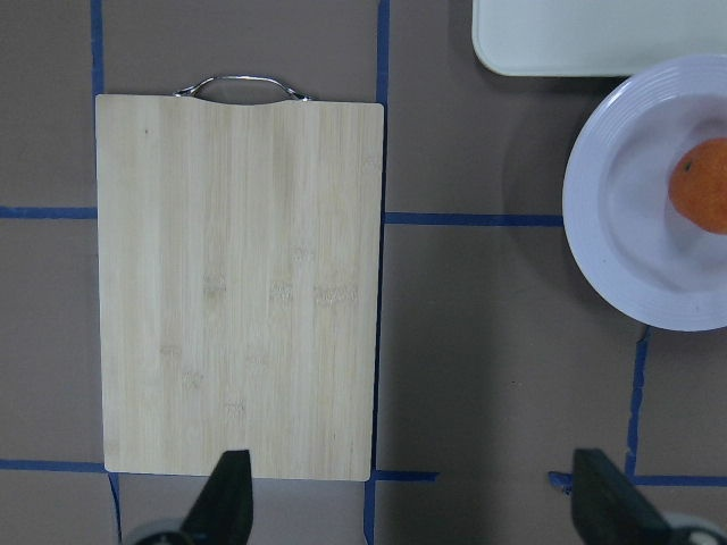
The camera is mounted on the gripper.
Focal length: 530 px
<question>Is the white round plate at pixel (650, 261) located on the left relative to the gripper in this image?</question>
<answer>no</answer>
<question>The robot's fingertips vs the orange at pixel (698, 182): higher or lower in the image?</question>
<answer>lower</answer>
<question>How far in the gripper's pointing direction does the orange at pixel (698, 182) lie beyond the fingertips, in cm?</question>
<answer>~25.7 cm</answer>
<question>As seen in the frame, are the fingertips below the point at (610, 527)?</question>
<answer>no</answer>
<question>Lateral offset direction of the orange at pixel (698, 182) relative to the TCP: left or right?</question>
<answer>right</answer>
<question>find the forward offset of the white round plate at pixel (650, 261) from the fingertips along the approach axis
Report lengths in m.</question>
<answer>~0.296 m</answer>
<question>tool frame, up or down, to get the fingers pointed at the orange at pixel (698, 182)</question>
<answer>up</answer>
